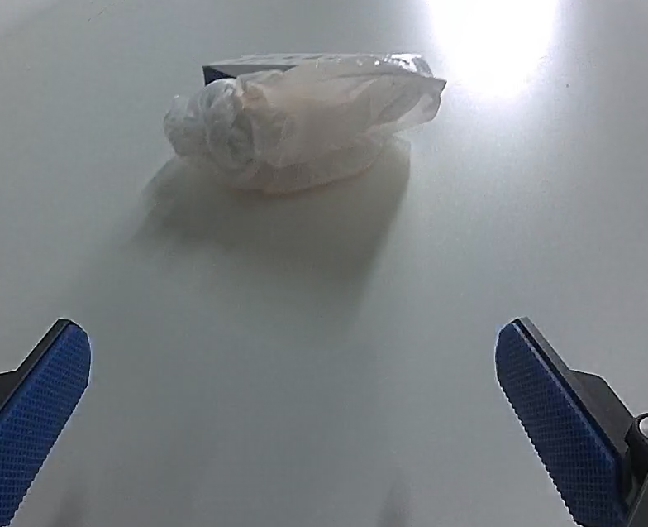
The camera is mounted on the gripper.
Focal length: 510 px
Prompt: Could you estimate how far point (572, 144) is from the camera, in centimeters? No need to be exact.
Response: The camera is 28 cm from point (572, 144).

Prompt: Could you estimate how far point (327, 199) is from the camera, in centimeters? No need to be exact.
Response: The camera is 27 cm from point (327, 199).

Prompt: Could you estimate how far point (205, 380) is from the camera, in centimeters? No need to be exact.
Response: The camera is 20 cm from point (205, 380).

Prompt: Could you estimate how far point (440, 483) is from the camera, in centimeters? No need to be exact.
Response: The camera is 15 cm from point (440, 483).

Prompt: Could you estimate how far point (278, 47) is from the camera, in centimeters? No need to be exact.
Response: The camera is 45 cm from point (278, 47).

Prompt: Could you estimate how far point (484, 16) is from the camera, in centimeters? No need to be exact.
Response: The camera is 46 cm from point (484, 16).

